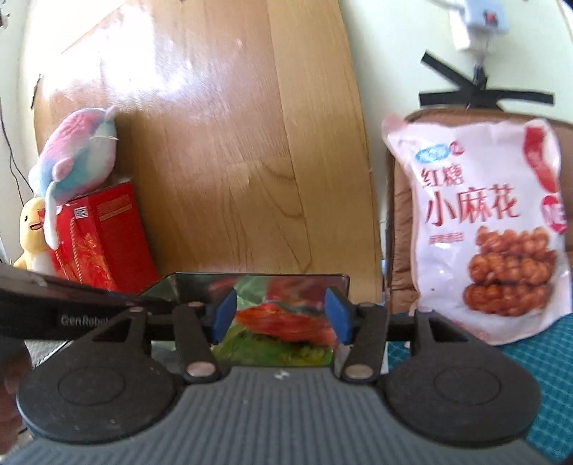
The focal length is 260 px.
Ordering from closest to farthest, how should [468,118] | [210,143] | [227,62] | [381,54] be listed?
[468,118], [381,54], [227,62], [210,143]

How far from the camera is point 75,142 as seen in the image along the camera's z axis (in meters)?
0.281

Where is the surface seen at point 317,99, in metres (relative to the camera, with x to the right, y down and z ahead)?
(0.042, -0.146, 0.269)

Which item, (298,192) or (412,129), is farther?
(298,192)

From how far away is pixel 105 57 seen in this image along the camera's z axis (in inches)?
13.14

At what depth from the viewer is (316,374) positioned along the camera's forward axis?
0.056 metres

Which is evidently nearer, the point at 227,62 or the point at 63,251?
the point at 227,62

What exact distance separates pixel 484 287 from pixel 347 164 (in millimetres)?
195

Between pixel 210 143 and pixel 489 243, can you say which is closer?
pixel 489 243

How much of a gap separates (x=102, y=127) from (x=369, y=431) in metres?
0.437

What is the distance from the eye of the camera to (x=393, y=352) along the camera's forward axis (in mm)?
217

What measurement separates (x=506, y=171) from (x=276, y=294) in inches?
10.15

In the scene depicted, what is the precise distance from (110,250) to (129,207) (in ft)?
0.252

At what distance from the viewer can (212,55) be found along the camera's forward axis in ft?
0.946

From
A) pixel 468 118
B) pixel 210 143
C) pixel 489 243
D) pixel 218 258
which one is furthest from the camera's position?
pixel 218 258

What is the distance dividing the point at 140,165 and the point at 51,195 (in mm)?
160

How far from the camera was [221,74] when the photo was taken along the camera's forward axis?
0.294 meters

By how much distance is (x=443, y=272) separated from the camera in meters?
0.208

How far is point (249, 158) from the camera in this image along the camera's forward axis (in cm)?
32.6

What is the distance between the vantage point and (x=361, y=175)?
294mm

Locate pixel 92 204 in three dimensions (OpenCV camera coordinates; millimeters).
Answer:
(-262, -38, 312)

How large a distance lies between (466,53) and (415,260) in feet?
0.852

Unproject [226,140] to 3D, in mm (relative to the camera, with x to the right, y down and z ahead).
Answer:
(-68, -116, 325)
